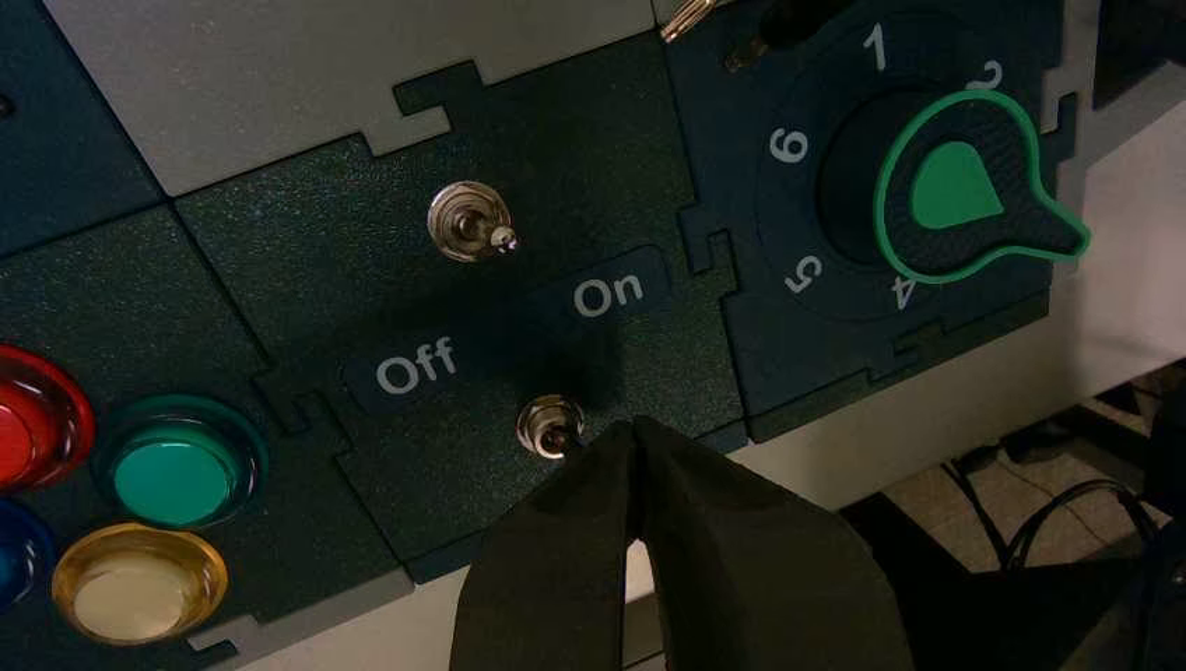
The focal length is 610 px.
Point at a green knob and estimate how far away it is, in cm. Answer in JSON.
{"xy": [967, 189], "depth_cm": 13.0}
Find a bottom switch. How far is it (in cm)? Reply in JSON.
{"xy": [550, 427], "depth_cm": 14.6}
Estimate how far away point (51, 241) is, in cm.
10.9
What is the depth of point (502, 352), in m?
0.140
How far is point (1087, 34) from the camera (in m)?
0.147
